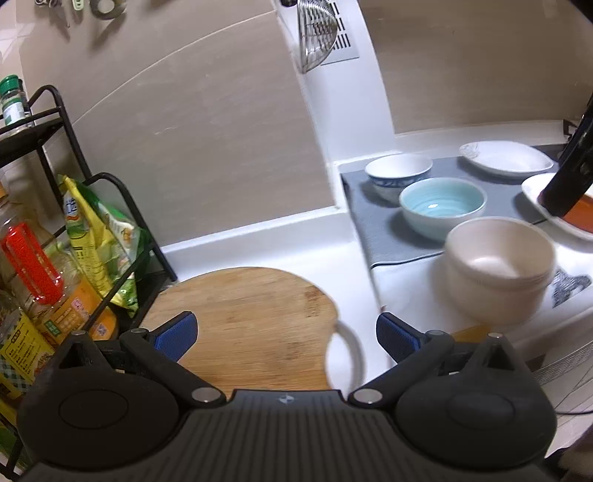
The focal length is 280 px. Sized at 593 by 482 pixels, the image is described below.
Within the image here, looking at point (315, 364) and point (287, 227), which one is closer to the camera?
point (315, 364)

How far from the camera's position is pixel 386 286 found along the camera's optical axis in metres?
0.283

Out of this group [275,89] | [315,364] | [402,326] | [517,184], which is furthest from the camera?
[517,184]

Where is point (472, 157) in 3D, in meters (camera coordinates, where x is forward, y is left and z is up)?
(0.484, -0.395, 0.196)

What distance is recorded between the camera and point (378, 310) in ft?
0.868

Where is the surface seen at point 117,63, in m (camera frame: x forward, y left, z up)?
(0.261, 0.252, 0.261)

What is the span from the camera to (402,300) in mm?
260

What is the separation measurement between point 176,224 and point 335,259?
253 mm

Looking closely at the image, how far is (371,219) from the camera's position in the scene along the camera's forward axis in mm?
406

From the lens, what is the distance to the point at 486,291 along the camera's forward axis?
0.175 m

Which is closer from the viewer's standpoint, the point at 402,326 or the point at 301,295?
the point at 402,326

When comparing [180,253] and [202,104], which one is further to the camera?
[180,253]

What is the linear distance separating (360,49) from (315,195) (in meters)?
0.339

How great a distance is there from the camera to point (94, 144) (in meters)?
0.327

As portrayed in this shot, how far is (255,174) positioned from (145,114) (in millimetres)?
184

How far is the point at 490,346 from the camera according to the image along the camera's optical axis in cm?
7.1

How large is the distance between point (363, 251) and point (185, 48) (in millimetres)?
358

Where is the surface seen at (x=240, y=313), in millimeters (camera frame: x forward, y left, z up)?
(300, 61, -77)

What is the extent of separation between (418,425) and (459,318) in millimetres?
213

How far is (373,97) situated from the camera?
1.560 feet

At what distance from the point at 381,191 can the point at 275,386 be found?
0.343m

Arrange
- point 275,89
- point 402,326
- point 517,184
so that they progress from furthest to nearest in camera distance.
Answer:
point 517,184
point 275,89
point 402,326

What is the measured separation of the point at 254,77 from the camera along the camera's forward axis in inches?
10.98
